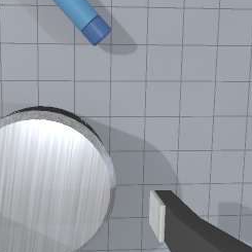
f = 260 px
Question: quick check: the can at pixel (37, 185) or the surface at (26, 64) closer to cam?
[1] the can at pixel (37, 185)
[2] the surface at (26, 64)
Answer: [1]

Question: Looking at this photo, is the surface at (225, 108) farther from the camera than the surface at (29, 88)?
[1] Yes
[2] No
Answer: [1]

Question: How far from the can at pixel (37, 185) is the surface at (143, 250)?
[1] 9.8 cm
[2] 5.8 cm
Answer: [1]

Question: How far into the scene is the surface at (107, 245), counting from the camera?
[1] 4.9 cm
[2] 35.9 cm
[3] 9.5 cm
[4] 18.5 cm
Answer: [4]

